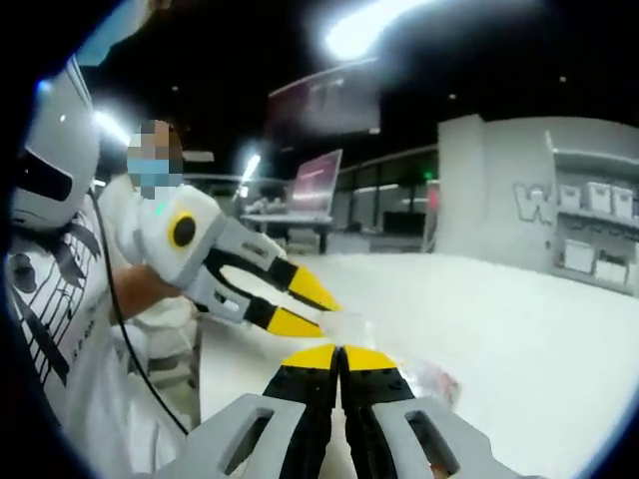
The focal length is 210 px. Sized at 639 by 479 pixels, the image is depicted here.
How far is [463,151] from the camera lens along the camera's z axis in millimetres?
2468

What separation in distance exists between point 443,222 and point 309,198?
270.5 centimetres

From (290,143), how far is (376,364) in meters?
0.90

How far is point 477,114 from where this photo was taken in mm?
2126

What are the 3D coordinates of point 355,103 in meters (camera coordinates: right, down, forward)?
(0.083, -0.520, 0.629)

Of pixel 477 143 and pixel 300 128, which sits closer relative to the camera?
pixel 300 128

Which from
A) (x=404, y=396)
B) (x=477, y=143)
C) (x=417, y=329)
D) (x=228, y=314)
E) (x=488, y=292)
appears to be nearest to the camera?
(x=404, y=396)

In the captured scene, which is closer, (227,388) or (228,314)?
(227,388)

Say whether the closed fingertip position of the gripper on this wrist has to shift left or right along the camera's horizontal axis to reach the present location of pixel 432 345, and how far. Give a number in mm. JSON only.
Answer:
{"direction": "right", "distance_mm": 102}

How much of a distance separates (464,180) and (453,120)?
1.04 m

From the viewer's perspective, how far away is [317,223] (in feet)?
2.27

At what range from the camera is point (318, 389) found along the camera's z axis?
0.225 feet

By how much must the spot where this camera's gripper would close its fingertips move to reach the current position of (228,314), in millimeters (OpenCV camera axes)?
(-96, -1, 21)

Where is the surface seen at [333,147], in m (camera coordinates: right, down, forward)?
(0.004, -0.387, 0.750)

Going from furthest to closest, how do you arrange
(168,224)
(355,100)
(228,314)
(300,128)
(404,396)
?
(300,128) > (355,100) > (228,314) > (168,224) > (404,396)

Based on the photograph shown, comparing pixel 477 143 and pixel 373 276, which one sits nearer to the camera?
pixel 373 276

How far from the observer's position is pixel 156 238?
10.8cm

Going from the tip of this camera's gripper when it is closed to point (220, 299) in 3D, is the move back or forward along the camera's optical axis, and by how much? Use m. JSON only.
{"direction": "forward", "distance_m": 0.025}

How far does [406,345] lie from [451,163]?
130.70 inches

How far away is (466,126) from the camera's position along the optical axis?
7.652 feet

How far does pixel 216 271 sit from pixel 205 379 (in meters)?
0.10

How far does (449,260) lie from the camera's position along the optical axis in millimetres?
874

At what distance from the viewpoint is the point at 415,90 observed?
2.29 meters

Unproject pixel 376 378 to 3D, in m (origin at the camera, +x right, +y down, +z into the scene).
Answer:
(0.018, 0.055, 0.075)

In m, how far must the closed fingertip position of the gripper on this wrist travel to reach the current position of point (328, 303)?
0.04

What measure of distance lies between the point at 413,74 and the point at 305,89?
2.39m

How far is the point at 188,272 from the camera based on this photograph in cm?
13.6
